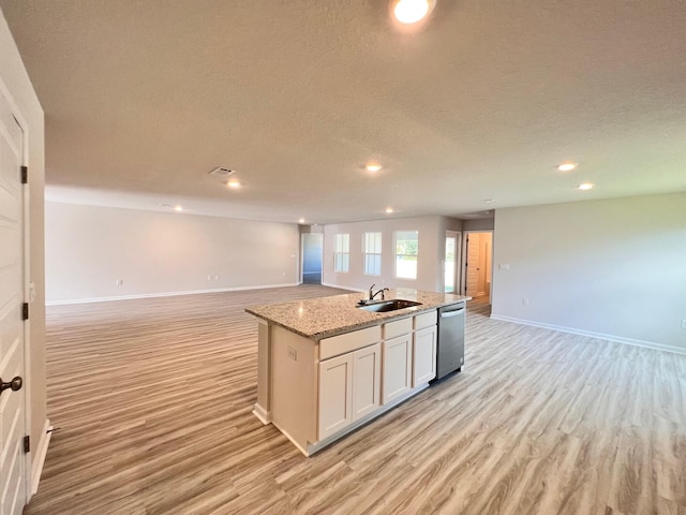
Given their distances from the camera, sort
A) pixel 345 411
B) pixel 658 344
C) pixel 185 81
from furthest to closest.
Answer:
pixel 658 344
pixel 345 411
pixel 185 81

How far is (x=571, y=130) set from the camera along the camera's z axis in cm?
211

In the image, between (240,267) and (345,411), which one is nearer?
(345,411)

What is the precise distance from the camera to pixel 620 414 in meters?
2.60

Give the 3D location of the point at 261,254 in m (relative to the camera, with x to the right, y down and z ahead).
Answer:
(-2.83, -0.09, 9.93)

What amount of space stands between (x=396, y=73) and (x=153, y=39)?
1141 millimetres

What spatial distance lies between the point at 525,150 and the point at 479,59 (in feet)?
5.05

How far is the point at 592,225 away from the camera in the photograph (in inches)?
194

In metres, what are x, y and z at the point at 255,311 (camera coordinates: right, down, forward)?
(-0.75, 0.47, 2.47)

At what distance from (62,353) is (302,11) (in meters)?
4.90

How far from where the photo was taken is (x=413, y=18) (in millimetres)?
1133

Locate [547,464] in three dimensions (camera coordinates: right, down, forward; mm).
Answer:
(1418, 1433, 1995)

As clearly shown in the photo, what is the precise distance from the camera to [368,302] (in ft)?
9.85

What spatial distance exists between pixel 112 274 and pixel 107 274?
86 millimetres

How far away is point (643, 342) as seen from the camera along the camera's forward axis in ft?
14.7

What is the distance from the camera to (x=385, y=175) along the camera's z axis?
11.5 feet

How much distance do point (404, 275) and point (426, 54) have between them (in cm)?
731

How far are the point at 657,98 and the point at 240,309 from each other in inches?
265

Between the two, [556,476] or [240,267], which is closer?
[556,476]

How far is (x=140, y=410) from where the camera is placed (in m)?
2.52

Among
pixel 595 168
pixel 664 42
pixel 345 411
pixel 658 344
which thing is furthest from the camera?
pixel 658 344

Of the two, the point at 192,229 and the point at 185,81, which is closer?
the point at 185,81

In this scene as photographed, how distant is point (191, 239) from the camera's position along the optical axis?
851 centimetres
